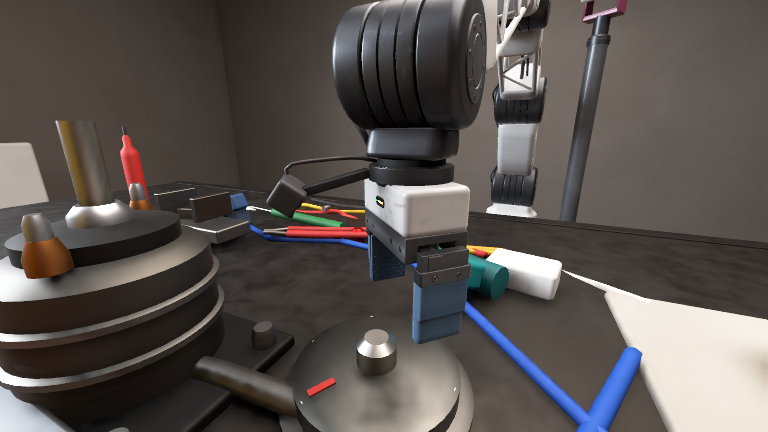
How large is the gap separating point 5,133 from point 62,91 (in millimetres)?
448

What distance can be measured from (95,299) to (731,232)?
118.74 inches

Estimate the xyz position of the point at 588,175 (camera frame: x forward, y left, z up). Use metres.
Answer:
(2.194, -1.487, 0.294)

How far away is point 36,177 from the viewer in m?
1.987

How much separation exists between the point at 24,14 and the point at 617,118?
401.1cm

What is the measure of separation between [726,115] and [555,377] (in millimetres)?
2512

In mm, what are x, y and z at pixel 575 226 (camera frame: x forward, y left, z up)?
(900, -571, -31)

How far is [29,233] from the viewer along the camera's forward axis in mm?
240

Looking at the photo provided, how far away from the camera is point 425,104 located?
0.196 meters

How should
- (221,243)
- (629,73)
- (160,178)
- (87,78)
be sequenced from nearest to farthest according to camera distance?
(221,243), (629,73), (87,78), (160,178)

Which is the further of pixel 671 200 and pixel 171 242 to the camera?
pixel 671 200

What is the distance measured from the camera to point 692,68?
183.7 centimetres

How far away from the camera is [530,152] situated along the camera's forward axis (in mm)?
995

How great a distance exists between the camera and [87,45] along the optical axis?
2.288 meters

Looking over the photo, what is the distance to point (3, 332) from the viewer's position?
9.85 inches

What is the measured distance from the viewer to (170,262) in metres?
0.303

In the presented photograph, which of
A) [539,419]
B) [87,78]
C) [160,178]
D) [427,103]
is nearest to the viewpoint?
[427,103]

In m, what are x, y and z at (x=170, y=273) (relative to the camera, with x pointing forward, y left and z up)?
(0.300, 0.212, -0.057)

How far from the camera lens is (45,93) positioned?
2118 mm

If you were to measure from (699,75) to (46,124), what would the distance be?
14.191 ft

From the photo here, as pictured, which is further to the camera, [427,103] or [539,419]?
[539,419]

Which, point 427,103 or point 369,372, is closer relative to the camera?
point 427,103

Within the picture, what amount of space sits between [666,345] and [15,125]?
3.345 metres
